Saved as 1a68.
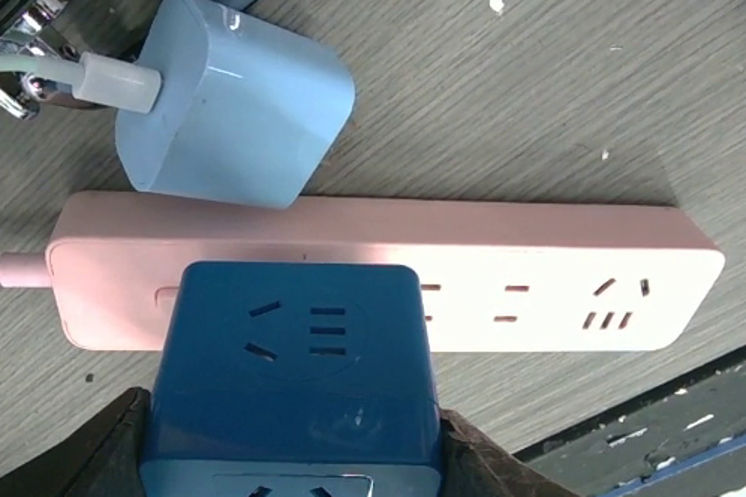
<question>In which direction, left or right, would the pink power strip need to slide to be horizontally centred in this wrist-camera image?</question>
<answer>left</answer>
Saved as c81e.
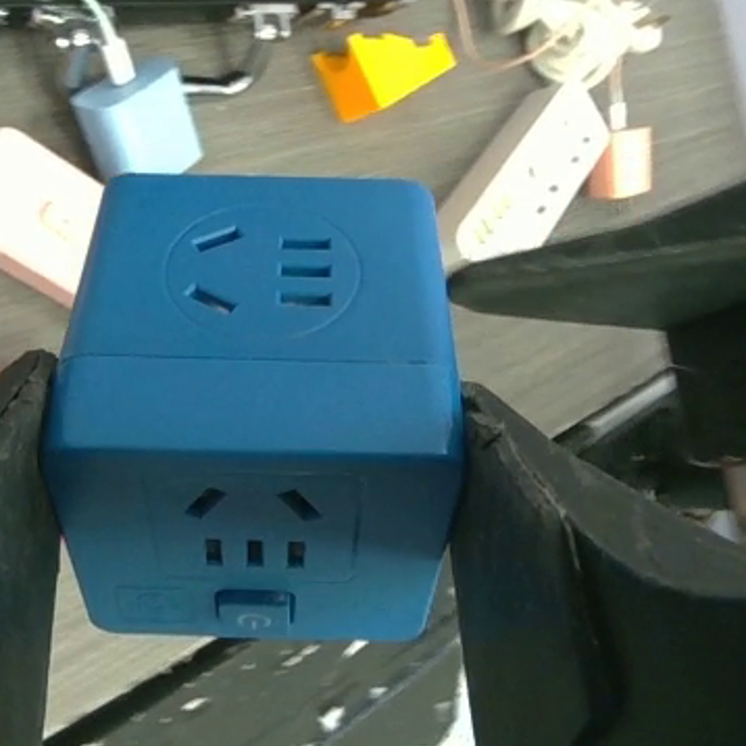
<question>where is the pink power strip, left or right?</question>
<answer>left</answer>
